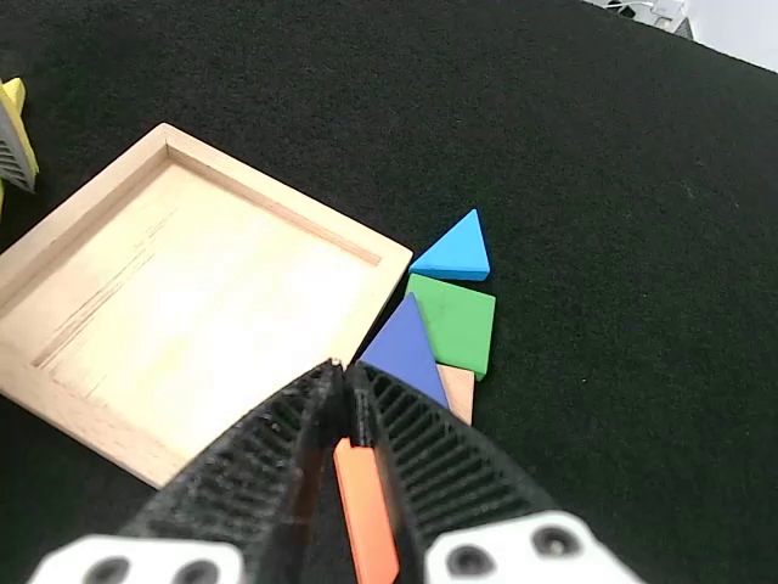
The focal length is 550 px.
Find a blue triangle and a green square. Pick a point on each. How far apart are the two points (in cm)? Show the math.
Blue triangle: at (456, 248), depth ≈ 22.7 cm
Green square: at (456, 324), depth ≈ 21.1 cm
Gap across the image ≈ 3.0 cm
Depth gap = 22.7 − 21.1 = 1.6 cm
Straight-line distance = √(gap across the image² + depth gap²) = √(3.0² + 1.6²) = 3.4 cm
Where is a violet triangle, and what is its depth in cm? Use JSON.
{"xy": [401, 347], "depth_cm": 20.0}
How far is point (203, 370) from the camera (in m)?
0.191
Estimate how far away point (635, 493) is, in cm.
19.7
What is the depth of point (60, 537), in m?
0.158
